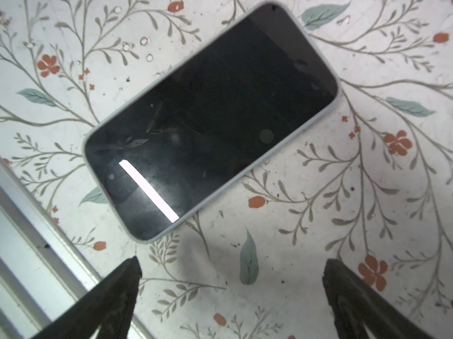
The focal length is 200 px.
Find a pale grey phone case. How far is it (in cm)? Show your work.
Position in the image: (210, 122)
Edge pixels: (108, 198), (312, 45)
Span in the image = √((312 - 108)² + (198 - 45)²) = 255 px
Real span ≈ 15.2 cm
Depth = focal length · real span / span in the image = 200 · 15.2 / 255 = 11.9 cm
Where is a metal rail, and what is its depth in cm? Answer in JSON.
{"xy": [15, 231], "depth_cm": 12.9}
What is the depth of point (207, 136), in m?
0.120
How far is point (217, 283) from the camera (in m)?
0.120
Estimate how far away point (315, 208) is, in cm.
11.9
